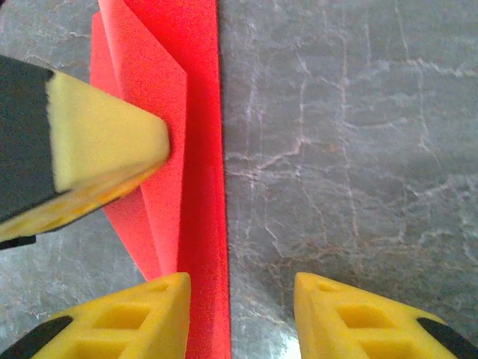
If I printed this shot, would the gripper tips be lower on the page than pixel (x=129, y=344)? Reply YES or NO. NO.
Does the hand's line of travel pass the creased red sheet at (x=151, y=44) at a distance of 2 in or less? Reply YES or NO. NO
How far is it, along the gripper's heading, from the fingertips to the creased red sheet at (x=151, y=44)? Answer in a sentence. The gripper's remaining advance to be level with the creased red sheet at (x=151, y=44) is 0.073 m.
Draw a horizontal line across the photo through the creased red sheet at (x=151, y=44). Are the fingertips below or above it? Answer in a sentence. In the photo, the fingertips are below the creased red sheet at (x=151, y=44).
